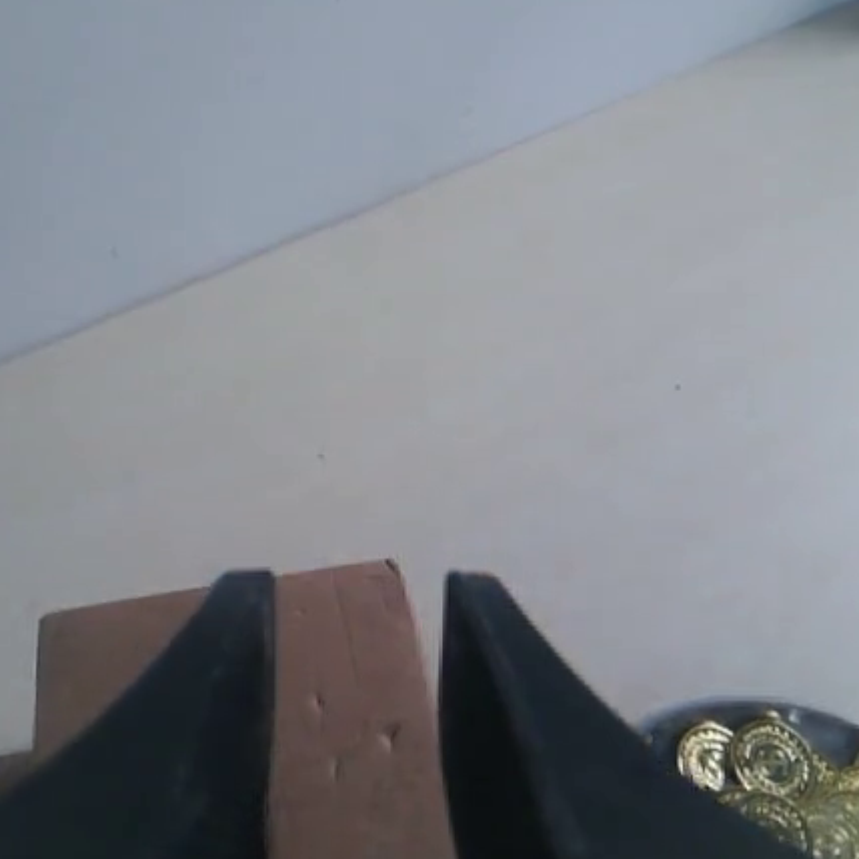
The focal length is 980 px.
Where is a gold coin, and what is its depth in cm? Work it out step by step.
Pixel: (703, 747)
Edges: (677, 751), (728, 758)
Apparent size = √((728 - 677)² + (758 - 751)²) = 51 px
Physical size ≈ 2.1 cm
Distance = focal length × physical size / apparent size = 980 × 2.1 / 51 = 40.4 cm
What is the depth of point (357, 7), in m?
0.552
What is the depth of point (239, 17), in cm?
51.4
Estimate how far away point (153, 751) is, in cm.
7.7
